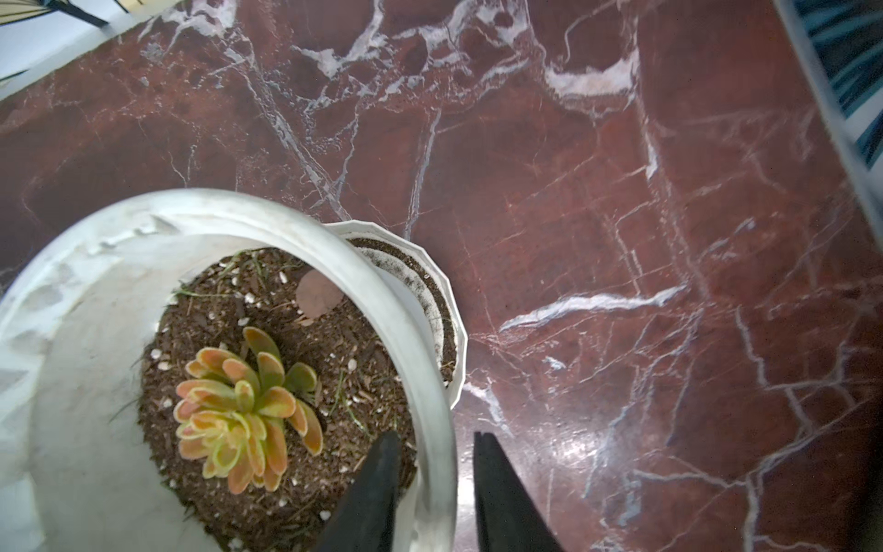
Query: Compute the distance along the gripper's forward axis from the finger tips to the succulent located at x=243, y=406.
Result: 2.2 cm
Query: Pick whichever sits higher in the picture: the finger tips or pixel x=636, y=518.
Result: the finger tips
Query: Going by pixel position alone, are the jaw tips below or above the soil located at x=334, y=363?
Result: below
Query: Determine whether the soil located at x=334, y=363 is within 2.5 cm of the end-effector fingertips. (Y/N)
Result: N
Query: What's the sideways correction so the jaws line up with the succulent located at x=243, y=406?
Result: left: 7.4 cm
